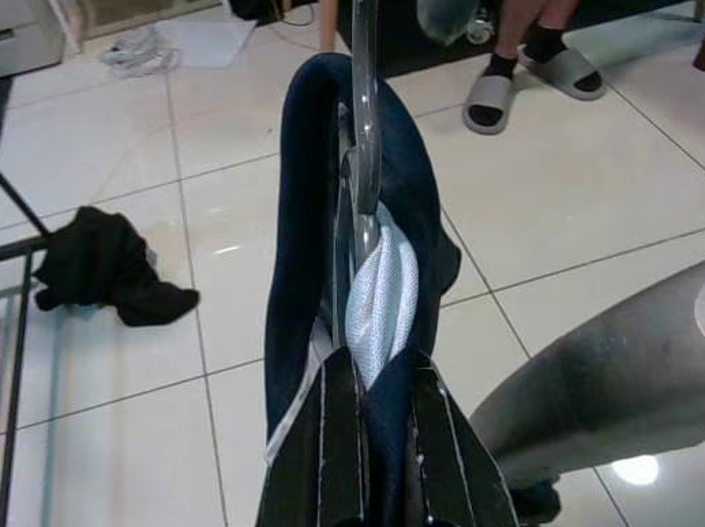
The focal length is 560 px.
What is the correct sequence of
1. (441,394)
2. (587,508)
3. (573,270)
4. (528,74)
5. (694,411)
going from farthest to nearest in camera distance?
(528,74)
(573,270)
(587,508)
(694,411)
(441,394)

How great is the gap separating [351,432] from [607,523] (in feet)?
2.89

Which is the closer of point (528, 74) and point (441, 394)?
point (441, 394)

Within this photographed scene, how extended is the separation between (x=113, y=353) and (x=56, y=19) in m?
1.26

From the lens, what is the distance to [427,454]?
74mm

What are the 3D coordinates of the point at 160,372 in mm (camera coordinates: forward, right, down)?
(1010, -356, 202)

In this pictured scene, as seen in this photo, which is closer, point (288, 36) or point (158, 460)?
point (158, 460)

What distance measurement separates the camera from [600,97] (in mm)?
1392

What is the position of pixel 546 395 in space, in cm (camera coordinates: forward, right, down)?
(34.1, 11.6, 8.0)

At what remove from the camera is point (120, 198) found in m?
1.30

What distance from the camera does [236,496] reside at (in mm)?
864

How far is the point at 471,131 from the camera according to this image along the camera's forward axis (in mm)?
1349

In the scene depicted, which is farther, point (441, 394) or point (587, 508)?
point (587, 508)

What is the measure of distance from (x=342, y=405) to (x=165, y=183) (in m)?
1.34

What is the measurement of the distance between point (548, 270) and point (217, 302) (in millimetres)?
653

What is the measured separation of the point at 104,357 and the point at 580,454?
920 millimetres

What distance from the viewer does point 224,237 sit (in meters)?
1.21

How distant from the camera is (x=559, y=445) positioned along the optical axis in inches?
13.60

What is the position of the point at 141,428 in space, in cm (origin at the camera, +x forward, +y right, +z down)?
(94.0, -36.5, 28.5)

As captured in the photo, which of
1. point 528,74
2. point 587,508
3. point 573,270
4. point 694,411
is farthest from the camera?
point 528,74

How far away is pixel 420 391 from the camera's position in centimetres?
8.1

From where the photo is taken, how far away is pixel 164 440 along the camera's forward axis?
92.5 cm

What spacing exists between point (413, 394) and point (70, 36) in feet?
6.38
